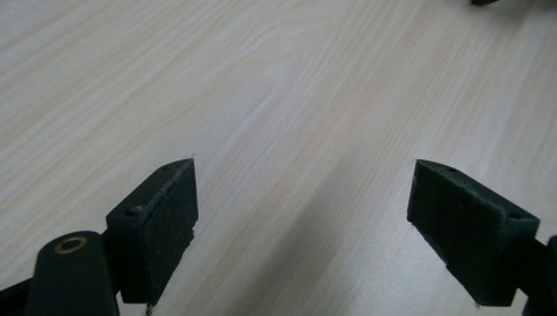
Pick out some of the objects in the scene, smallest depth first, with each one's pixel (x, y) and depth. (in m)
black object: [146, 237], 0.078 m
black object: [485, 240], 0.079 m

